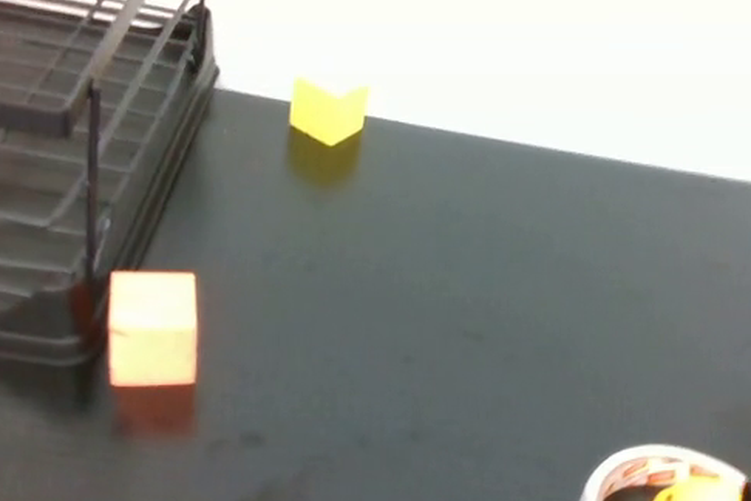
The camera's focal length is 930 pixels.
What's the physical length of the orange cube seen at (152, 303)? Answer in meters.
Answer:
0.071
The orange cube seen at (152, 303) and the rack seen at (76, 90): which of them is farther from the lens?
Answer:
orange cube
